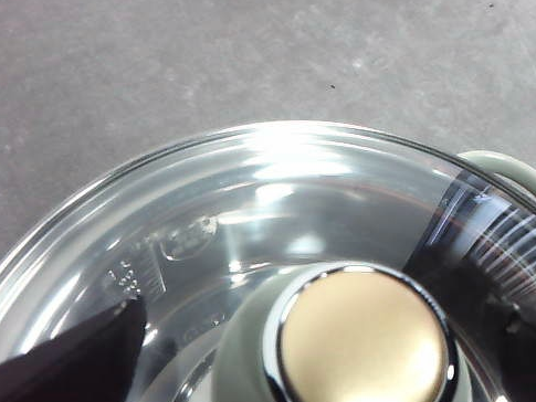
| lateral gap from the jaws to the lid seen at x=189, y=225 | 2.1 inches left. |
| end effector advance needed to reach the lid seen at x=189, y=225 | 3.1 inches. |
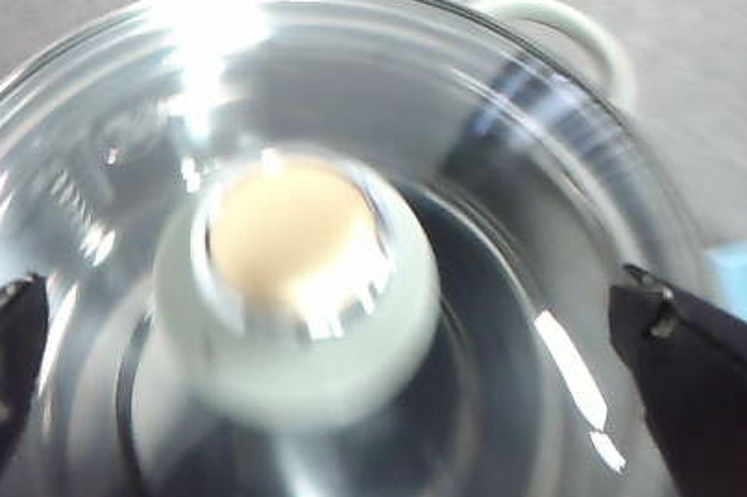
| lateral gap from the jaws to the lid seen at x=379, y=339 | 0.4 inches right. |
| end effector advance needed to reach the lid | 2.2 inches. |
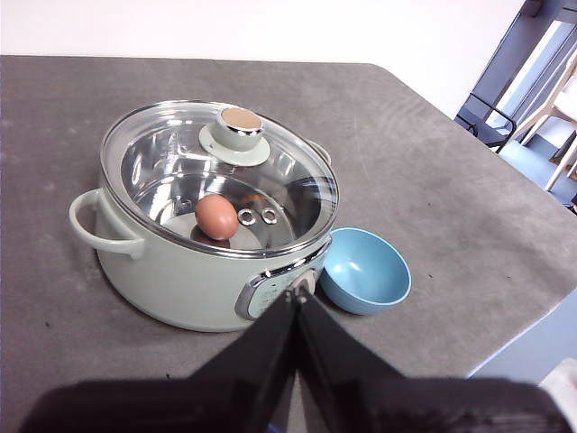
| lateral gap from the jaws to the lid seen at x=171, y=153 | 5.6 inches left. |
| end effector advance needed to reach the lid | 13.8 inches. |
